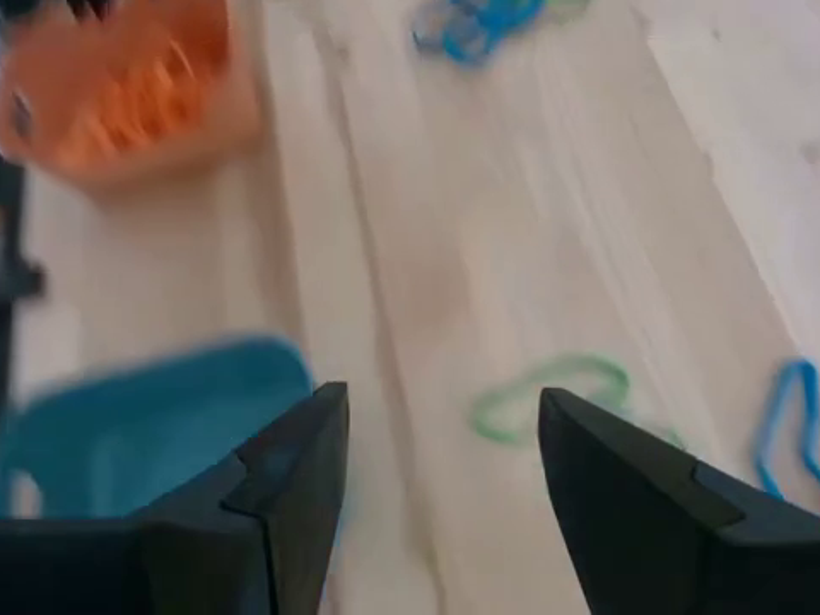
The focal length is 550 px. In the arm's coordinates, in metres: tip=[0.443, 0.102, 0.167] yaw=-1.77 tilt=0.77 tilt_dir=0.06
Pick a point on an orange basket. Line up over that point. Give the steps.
Orange basket: pixel (123, 99)
Where the gripper would land: (503, 479)
Error right in the picture: about -0.228 m
Error up in the picture: about 0.240 m
Picture right, in the arm's axes = (cos(yaw), sin(yaw)) = (cos(-1.77), sin(-1.77)) = (-0.198, -0.980)
Picture up, in the arm's axes = (-sin(yaw), cos(yaw)) = (0.980, -0.198)
Move = error right * picture right + error up * picture up = -0.228 * (-0.198, -0.980) + 0.240 * (0.980, -0.198) = (0.280, 0.176) m
Goal = tip + move = (0.443, 0.102) + (0.280, 0.176) = (0.723, 0.278) m
Distance to move = sqrt(0.280^2 + 0.176^2) = 0.331 m
Lined up to begin with (within 0.02 m)? 0.331 >= 0.02, so no
